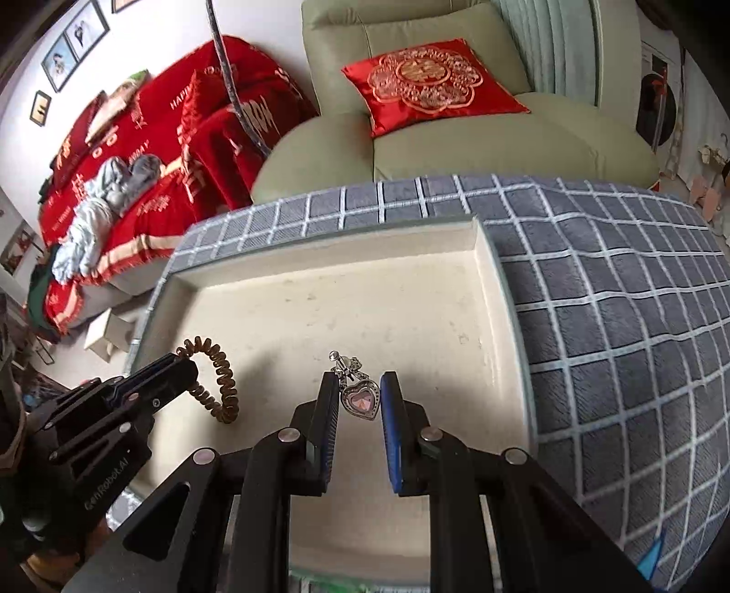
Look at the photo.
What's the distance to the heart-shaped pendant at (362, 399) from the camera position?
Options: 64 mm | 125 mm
125 mm
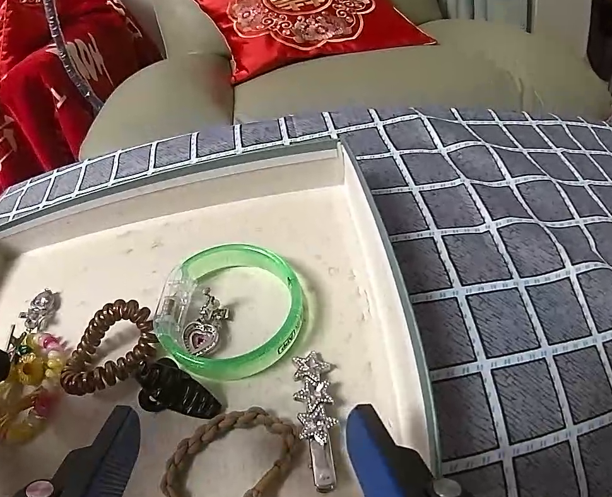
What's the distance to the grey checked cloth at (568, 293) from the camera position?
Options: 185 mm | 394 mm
185 mm
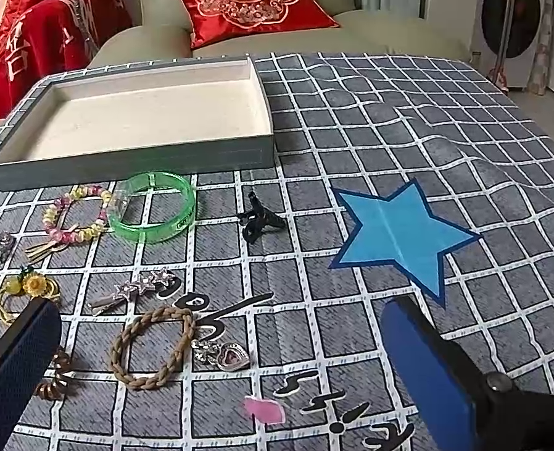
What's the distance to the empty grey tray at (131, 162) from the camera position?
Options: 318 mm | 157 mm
318 mm
